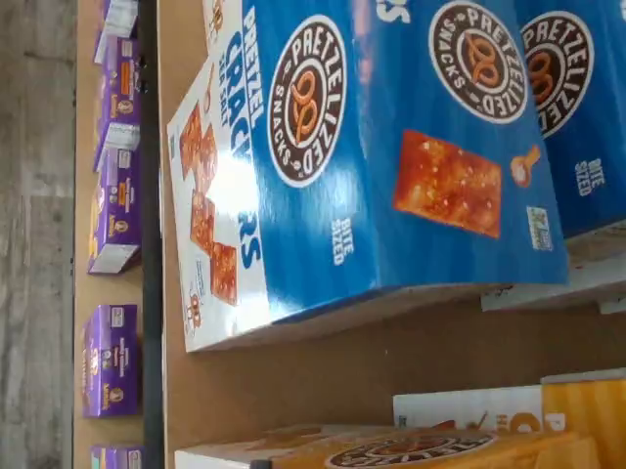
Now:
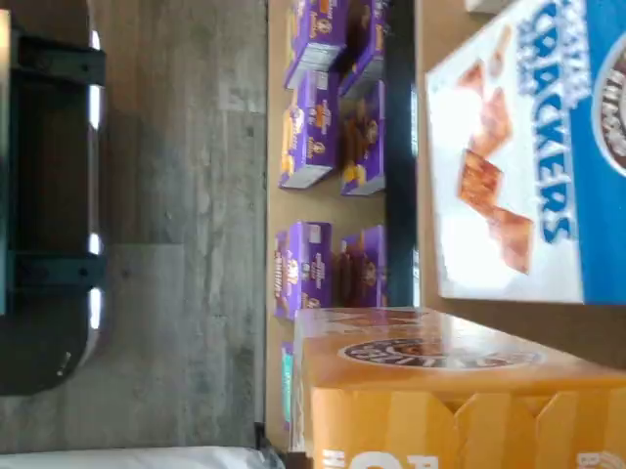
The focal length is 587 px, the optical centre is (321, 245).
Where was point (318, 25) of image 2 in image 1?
[119, 106]
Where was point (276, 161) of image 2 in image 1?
[83, 246]
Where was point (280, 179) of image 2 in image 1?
[88, 264]
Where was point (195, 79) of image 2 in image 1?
out of view
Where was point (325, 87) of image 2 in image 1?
[127, 165]
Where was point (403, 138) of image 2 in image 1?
[153, 190]
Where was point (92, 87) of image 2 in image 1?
out of view
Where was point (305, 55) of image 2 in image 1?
[108, 135]
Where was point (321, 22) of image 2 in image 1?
[122, 104]
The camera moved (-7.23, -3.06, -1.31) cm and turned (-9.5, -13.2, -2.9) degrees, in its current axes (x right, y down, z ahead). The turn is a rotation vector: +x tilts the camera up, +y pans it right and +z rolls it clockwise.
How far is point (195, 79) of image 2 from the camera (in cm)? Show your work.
In image 1: out of view, so can't triangulate
Estimated depth ≈ 107.5 cm
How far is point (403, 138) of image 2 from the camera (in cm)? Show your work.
In image 1: (153, 190)
Lens distortion: small
Corrected for the turn = (153, 190) rotated by (9.5, 13.2, 2.9) degrees = (295, 88)
Parallax in x = 295 − 403 = -108 px
Pixels from centre = 295 − 321 = -26 px
Depth = (focal length × move right − pixels from centre × move ahead) ÷ parallax = (587 × (-7.23) − (-26) × (-1.31)) ÷ (-108) = (-4244.01 − 34.06) ÷ (-108) = -4278.07 ÷ (-108) = 39.6 cm
